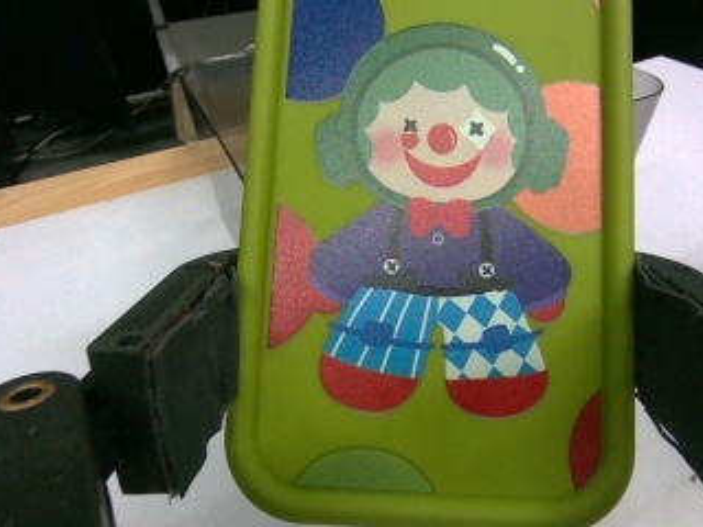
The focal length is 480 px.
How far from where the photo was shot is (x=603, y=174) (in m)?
0.08

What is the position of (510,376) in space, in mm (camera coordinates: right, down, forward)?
(28, 20, 82)

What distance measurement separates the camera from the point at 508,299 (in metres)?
0.08

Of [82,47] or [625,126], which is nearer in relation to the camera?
[625,126]

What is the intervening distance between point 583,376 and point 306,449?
0.05 m

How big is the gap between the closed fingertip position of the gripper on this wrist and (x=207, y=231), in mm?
247

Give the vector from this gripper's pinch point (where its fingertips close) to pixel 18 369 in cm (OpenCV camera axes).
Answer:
(-18.6, 4.7, 14.1)

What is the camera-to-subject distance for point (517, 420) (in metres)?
0.08

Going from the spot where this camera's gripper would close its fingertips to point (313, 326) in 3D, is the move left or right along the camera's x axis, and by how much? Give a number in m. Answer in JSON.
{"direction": "left", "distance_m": 0.024}

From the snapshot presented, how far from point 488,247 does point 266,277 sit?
0.04m

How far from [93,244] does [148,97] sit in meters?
1.66

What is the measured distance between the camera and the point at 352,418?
8.3 cm

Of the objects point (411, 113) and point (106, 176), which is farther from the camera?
point (106, 176)

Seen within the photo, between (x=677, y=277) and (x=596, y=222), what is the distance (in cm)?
1.6

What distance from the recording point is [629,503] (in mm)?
183

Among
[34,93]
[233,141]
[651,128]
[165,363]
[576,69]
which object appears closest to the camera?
[165,363]

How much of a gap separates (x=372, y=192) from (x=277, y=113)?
2.3cm

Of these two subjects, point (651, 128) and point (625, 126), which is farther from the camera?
point (651, 128)

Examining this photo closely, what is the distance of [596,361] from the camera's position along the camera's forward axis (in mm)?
82

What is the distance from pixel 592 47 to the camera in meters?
0.09

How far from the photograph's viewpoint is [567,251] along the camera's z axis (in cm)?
8.2

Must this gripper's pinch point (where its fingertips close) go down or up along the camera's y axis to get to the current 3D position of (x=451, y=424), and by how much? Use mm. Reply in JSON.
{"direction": "down", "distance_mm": 21}

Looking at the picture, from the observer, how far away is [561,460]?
8.1 cm

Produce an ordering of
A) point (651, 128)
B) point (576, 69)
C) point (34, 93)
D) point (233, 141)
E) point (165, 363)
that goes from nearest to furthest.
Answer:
1. point (165, 363)
2. point (576, 69)
3. point (233, 141)
4. point (651, 128)
5. point (34, 93)

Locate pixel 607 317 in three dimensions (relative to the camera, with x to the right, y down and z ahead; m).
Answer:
(0.045, 0.010, 0.081)

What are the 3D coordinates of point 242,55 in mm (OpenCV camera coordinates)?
(-68, -131, 306)

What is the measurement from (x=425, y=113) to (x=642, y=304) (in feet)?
0.17
